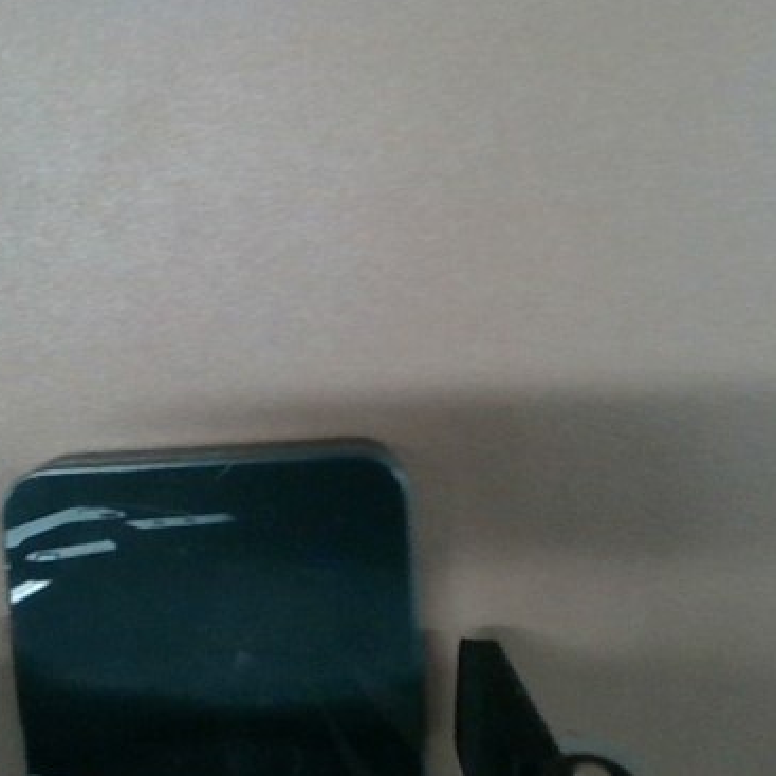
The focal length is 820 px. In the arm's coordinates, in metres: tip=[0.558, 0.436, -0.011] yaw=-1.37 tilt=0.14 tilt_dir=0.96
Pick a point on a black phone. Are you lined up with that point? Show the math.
Black phone: pixel (212, 631)
Going straight down, the gripper lands at: (224, 658)
Gap right in the image ≈ 0.002 m
Gap up in the image ≈ 0.013 m
Image right, in the arm's axes = (cos(yaw), sin(yaw)) = (cos(-1.37), sin(-1.37)) = (0.199, -0.980)
Image up, in the arm's axes = (-sin(yaw), cos(yaw)) = (0.980, 0.199)
Move = gap right · image right + gap up · image up = 0.002 · (0.199, -0.980) + 0.013 · (0.980, 0.199) = (0.013, 0.001) m
Goal = tip + move = (0.558, 0.436) + (0.013, 0.001) = (0.571, 0.437) m
Length of the move = √(0.013² + 0.001²) = 0.013 m
Lined up (within 0.02 m)? 0.013 < 0.02, so yes
